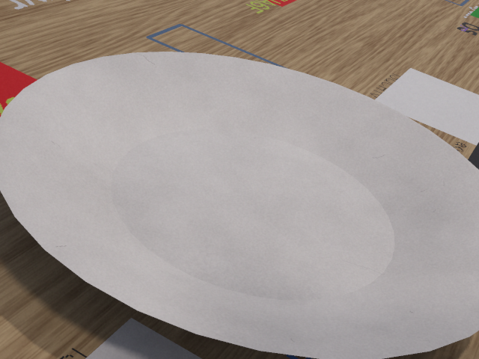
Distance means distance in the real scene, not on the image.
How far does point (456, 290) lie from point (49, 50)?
220mm

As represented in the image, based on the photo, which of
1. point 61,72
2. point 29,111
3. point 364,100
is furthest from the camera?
point 364,100

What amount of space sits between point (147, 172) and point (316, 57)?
0.181 metres

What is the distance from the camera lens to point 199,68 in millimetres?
330

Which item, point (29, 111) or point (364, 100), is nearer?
point (29, 111)

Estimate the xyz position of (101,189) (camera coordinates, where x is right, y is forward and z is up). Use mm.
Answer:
(-47, 255, -3)

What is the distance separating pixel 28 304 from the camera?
0.210m

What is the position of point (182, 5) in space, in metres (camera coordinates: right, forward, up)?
(-0.034, 0.447, 0.104)

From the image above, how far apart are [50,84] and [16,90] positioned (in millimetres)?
39

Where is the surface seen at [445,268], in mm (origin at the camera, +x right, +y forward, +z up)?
(69, 250, -30)

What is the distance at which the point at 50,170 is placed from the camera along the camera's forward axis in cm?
24.4

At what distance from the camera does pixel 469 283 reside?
9.39 inches

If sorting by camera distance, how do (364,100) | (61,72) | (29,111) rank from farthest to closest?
1. (364,100)
2. (61,72)
3. (29,111)

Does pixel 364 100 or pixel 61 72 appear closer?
pixel 61 72

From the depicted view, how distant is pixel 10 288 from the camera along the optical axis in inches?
8.41

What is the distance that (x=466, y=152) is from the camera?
0.359m

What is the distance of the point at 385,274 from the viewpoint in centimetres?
25.2

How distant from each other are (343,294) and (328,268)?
1.3 centimetres

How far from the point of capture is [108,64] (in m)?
0.308

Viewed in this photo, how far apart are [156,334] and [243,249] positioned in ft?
0.160

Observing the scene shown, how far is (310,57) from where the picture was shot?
42.1 cm

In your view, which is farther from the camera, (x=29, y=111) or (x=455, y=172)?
(x=455, y=172)

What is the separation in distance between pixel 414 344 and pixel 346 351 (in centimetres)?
2.1
